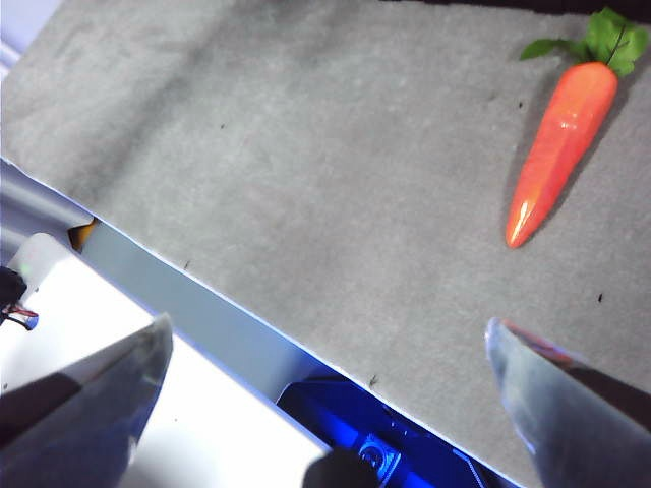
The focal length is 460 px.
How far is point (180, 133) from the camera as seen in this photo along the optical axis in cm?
51.7

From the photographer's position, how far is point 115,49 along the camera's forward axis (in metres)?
0.631

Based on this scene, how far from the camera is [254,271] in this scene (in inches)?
16.20

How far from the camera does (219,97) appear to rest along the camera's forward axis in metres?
0.515

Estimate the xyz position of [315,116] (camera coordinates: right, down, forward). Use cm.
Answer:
(-1.7, -12.4, 44.9)

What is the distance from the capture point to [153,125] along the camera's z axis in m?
0.541

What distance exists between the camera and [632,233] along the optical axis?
1.001ft

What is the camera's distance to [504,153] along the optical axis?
36.1 cm

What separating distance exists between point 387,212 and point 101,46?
523 mm

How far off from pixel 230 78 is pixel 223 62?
0.031 metres

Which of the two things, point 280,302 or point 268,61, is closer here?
point 280,302

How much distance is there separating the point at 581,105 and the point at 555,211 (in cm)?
7.4

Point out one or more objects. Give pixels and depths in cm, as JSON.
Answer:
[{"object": "carrot", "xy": [565, 137], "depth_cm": 31.4}]

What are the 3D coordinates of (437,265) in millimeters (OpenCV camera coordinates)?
(79, 18, 349)

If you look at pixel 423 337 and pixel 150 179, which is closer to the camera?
pixel 423 337

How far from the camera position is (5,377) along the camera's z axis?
48.0cm

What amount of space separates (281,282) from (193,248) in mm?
108

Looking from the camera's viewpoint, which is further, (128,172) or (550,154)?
(128,172)
